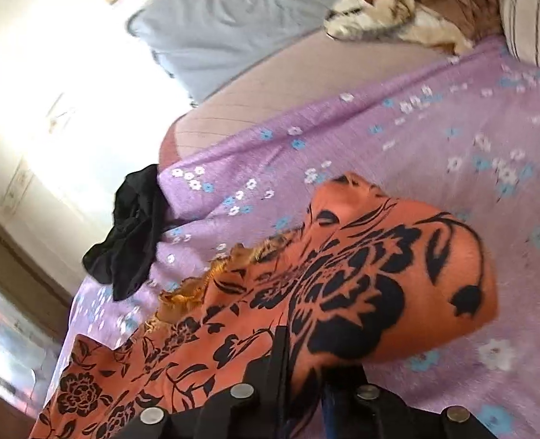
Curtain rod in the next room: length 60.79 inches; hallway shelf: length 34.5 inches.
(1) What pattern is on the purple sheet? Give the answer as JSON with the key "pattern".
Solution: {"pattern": "small white and blue flowers"}
(2) What is the range offset of pixel (255,158) behind pixel (426,330)?
Solution: With pixel (426,330) set to zero depth, pixel (255,158) sits at 49.5 centimeters.
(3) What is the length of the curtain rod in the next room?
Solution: 60.79 inches
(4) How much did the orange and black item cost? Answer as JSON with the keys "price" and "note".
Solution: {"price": null, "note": "The price can't be told from the photo."}
(5) Does pixel (417,300) fall at a range of less than 5 centimeters from the camera? (Y/N)
Solution: N
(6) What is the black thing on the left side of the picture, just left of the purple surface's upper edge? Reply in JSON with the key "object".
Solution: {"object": "crumpled piece of black cloth"}
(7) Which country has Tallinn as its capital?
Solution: Tallinn is the capital of Estonia.
(8) Could you figure out which of the grey pillow at (239,9) and pixel (513,409) is farther away?
Solution: Looking at the grey pillow at (239,9) and pixel (513,409), the one further back is the grey pillow at (239,9).
